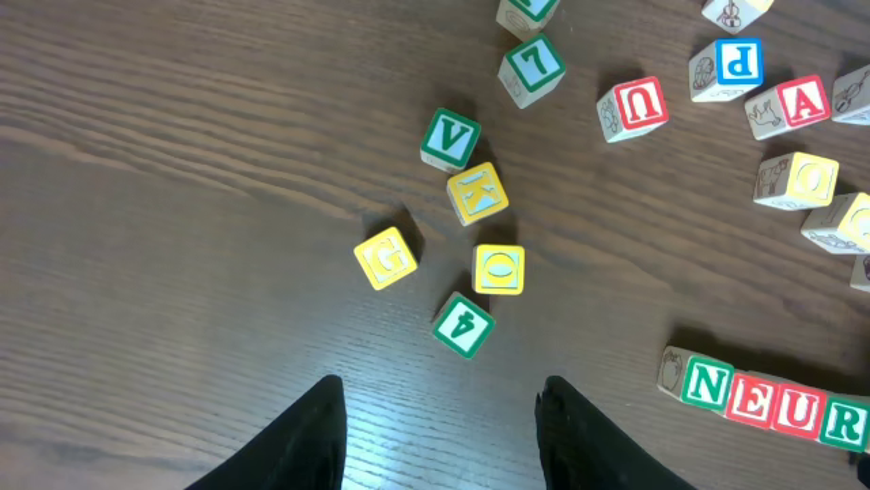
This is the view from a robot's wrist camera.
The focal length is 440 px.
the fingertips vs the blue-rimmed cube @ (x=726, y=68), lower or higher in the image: lower
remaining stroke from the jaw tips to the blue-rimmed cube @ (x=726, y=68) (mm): 229
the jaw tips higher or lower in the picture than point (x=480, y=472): higher
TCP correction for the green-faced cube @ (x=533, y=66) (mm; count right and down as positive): [60, -52]
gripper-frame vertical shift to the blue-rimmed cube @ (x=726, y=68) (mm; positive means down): -51
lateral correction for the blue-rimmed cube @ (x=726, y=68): right
